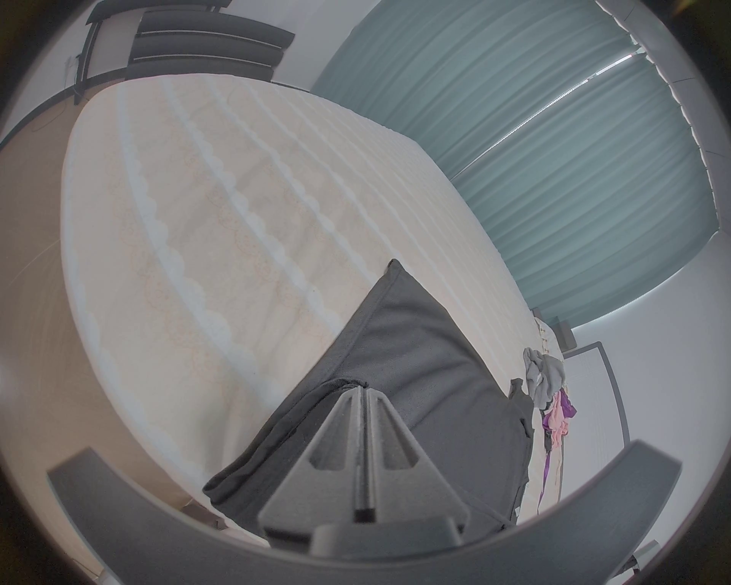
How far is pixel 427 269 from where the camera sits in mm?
319

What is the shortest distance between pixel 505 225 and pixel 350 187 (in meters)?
1.568

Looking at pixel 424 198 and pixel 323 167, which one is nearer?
pixel 323 167

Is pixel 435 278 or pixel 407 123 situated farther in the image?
pixel 407 123

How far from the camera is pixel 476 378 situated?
0.906ft

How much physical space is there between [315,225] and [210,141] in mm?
162

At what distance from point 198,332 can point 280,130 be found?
1.001 feet

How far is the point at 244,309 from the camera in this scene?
0.127 meters

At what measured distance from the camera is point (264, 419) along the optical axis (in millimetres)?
106

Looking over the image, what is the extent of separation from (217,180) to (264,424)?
21.0 centimetres

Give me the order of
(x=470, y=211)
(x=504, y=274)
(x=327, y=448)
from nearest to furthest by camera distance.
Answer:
(x=327, y=448)
(x=504, y=274)
(x=470, y=211)

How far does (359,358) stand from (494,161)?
1.701 meters

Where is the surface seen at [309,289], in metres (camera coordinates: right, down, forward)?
(-0.048, -0.003, 0.168)

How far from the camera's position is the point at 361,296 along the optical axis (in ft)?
0.670

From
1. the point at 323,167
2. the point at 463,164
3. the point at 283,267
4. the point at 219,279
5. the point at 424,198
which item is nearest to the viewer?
the point at 219,279

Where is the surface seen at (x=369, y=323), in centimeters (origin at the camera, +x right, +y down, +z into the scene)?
(0.5, 2.9, 19.0)

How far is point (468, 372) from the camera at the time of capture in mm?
268

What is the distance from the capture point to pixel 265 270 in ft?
0.488

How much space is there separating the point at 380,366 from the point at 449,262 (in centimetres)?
31.0

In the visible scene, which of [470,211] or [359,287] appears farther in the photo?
[470,211]

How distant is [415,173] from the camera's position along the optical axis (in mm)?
581

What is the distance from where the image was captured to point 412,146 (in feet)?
2.873

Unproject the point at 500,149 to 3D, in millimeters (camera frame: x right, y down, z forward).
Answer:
(992, -1044, 1054)
